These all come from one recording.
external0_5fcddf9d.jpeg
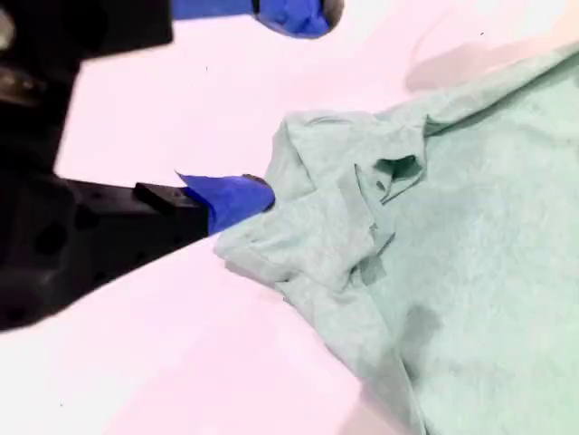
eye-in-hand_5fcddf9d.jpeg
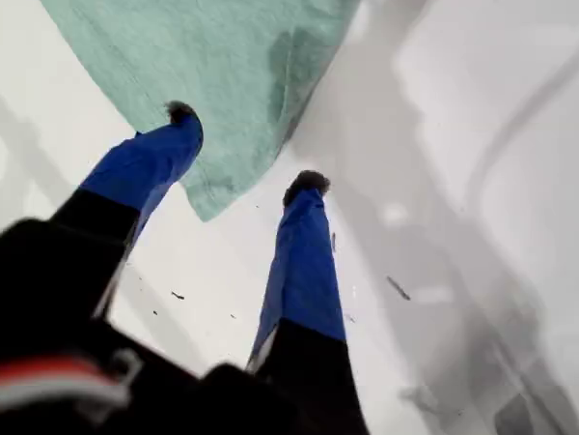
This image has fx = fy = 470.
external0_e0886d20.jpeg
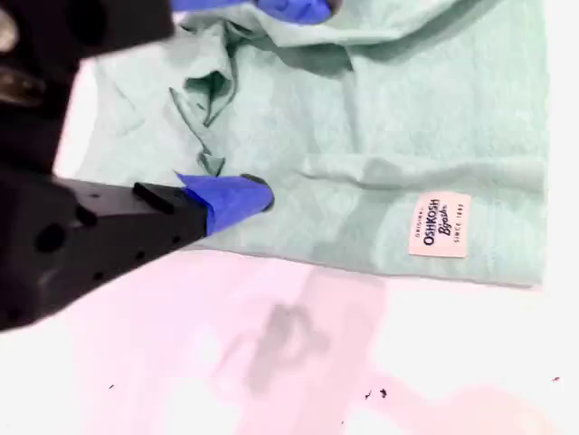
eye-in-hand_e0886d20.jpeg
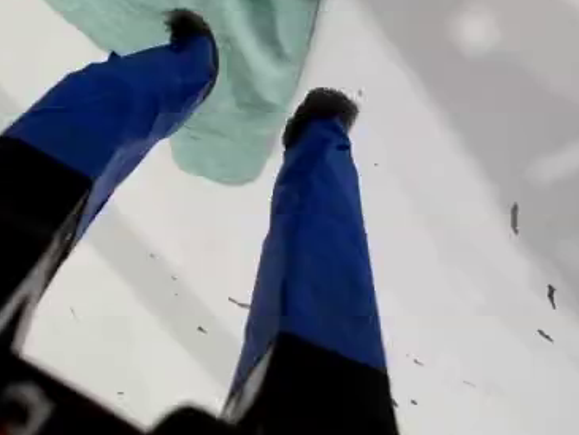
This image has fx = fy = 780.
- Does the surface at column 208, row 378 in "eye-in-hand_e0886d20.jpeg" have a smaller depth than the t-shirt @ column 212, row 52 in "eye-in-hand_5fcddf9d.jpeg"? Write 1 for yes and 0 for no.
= 0
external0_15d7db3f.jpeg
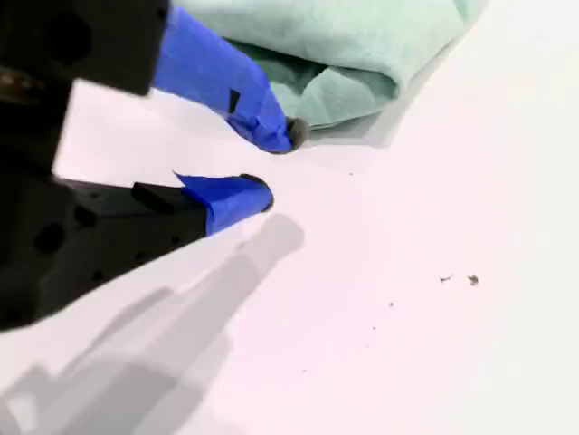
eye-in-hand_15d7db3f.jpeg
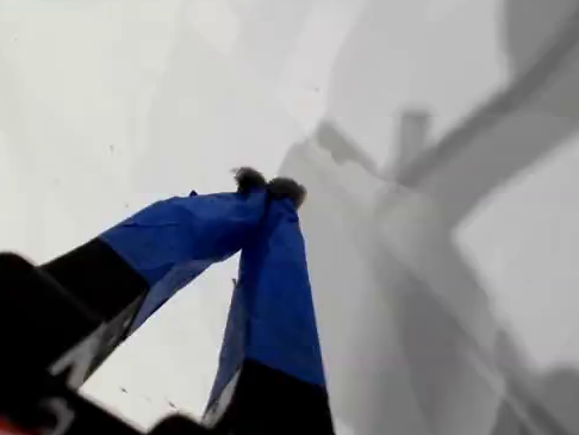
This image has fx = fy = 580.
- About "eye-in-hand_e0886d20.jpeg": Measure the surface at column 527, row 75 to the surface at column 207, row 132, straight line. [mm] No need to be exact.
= 122
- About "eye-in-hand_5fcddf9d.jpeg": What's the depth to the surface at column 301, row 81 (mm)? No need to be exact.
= 230
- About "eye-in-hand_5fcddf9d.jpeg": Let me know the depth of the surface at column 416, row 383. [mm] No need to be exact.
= 270
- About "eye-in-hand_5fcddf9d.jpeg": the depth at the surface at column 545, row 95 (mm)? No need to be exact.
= 187
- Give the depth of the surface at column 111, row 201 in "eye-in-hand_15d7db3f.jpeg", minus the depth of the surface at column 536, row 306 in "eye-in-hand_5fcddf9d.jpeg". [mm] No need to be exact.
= 43
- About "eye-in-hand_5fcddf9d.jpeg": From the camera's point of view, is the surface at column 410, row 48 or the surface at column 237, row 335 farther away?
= surface at column 237, row 335
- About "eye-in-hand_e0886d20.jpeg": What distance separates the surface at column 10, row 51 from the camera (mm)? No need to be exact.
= 334
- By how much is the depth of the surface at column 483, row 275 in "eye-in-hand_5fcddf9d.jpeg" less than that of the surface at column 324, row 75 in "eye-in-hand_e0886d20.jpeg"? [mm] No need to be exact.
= 35
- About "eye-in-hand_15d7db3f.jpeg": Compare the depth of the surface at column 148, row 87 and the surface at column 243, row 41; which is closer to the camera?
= surface at column 243, row 41
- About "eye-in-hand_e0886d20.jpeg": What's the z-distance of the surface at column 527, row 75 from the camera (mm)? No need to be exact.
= 228
